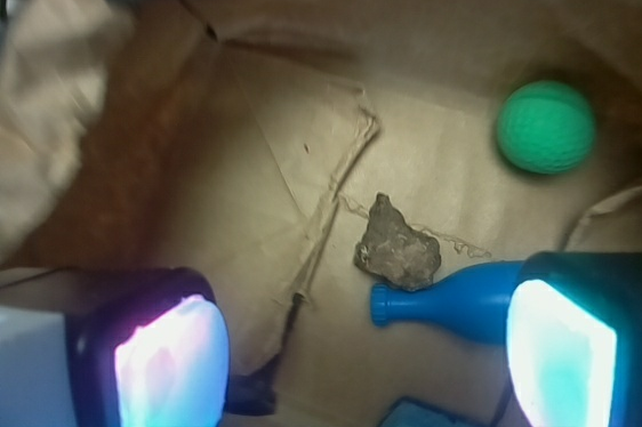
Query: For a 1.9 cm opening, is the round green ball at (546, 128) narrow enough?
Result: No.
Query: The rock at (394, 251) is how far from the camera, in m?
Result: ~0.148 m.
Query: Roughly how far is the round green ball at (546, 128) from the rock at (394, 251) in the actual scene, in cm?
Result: ~7.9 cm.
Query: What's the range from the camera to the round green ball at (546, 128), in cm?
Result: ~15.0 cm.
